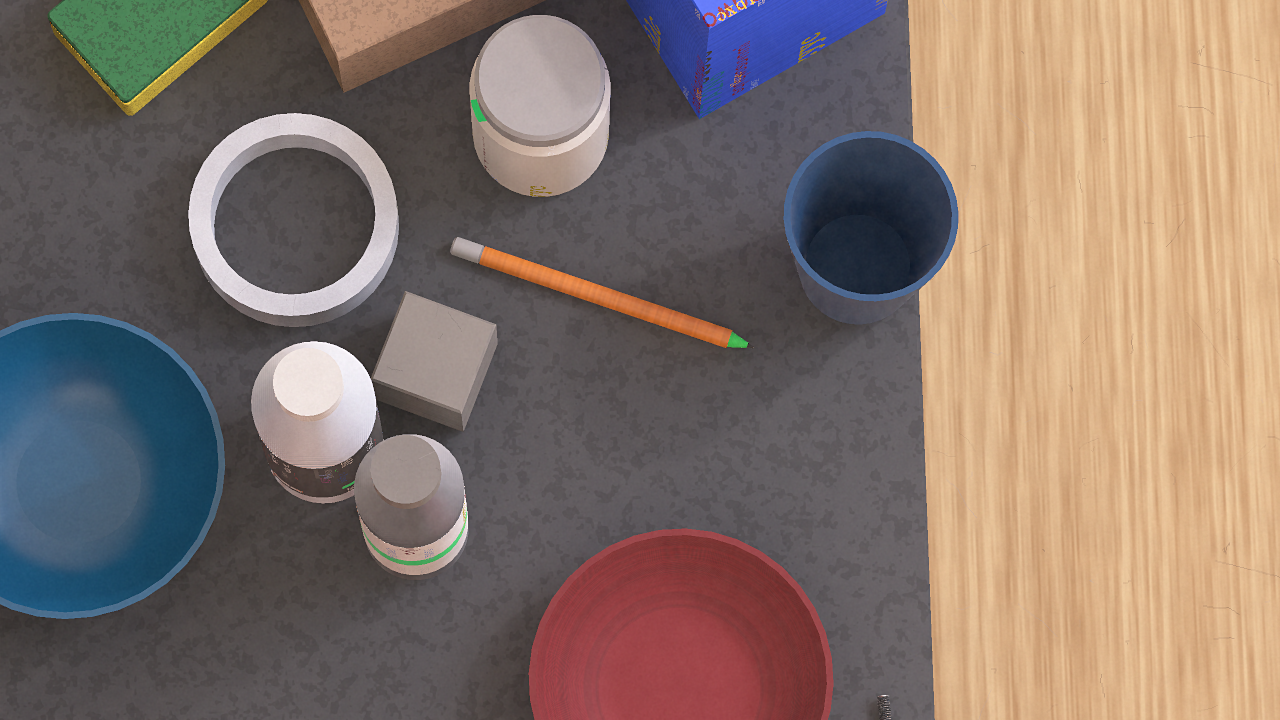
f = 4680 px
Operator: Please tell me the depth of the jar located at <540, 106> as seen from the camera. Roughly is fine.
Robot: Depth: 2.1m.
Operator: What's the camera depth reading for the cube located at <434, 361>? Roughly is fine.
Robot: Approximately 2.1m.
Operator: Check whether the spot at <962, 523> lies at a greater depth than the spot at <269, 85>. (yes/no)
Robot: Yes.
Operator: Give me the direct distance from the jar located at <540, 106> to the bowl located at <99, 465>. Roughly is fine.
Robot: Somewhere around 0.3m.
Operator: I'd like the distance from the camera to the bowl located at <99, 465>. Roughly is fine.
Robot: Estimated at 2.2m.
